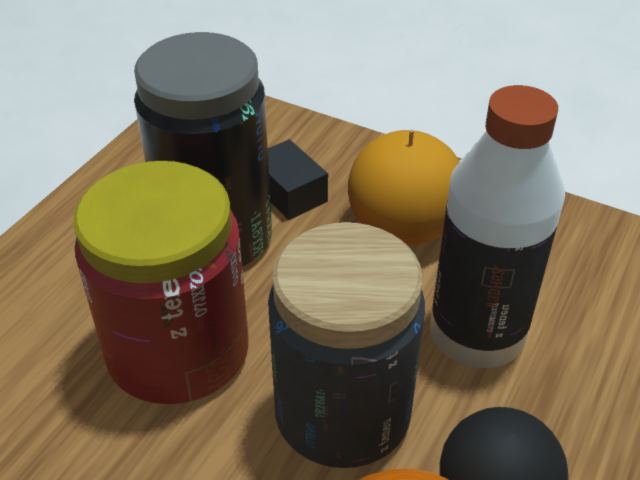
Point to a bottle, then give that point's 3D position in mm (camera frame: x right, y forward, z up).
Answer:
[498, 231], at (82, 389, 4)

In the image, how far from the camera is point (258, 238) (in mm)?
502

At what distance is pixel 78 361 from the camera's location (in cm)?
46.2

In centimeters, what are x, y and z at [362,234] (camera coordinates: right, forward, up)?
(1.9, 37.9, 0.2)

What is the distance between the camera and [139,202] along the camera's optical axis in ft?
1.295

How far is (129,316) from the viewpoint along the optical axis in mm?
389

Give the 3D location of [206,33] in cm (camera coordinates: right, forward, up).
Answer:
(-6.2, 46.1, 11.2)

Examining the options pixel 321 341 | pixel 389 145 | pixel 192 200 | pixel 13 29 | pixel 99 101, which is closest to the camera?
pixel 321 341

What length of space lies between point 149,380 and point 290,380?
8.5 centimetres

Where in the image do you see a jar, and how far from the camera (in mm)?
(345,342), 346 mm

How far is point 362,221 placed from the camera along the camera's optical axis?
506 millimetres

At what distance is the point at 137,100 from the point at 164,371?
0.143 meters

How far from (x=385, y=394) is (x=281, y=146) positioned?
0.232 m

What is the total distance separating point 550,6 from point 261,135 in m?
0.392

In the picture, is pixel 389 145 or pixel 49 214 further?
pixel 49 214

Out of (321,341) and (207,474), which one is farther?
(207,474)

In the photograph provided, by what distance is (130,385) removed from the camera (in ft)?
1.416

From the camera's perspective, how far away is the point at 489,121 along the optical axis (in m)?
0.373

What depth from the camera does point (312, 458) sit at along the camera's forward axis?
409 millimetres
